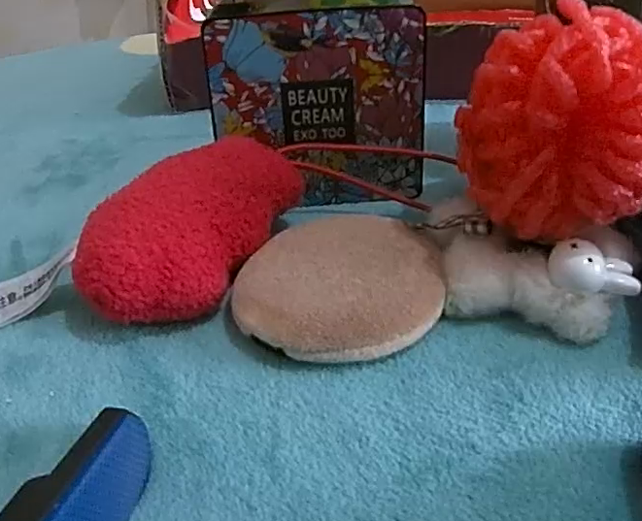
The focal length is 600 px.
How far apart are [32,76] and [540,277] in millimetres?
431

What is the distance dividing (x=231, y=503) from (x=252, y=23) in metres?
0.13

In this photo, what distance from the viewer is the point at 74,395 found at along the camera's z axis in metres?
0.13

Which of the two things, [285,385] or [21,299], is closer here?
[285,385]

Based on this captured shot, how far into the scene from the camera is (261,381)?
131mm

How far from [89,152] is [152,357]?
0.15 m

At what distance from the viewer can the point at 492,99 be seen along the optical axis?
13.1 cm

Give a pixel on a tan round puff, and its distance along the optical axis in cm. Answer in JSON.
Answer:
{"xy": [341, 290], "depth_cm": 14.3}

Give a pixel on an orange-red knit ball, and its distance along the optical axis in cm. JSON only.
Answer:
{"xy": [569, 125], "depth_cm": 11.8}

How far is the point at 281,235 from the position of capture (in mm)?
163

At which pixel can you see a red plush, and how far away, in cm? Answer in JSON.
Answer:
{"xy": [181, 232], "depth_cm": 14.4}

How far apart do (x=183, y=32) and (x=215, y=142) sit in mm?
128

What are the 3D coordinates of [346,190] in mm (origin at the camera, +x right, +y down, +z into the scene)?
(8, -23, 197)

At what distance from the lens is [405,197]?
192 millimetres

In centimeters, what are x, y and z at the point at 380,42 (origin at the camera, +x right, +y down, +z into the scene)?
(1.7, -6.6, 17.0)

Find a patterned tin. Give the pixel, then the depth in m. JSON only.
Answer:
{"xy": [317, 96], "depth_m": 0.179}

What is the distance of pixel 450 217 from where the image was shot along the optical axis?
160 millimetres

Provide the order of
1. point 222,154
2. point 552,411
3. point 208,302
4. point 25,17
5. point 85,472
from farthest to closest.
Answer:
1. point 25,17
2. point 222,154
3. point 208,302
4. point 552,411
5. point 85,472

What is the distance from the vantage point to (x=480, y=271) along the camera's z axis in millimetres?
142

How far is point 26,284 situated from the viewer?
6.18 inches

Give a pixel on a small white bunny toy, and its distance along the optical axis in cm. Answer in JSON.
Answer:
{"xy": [540, 285], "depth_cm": 13.4}

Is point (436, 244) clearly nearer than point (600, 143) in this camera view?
No
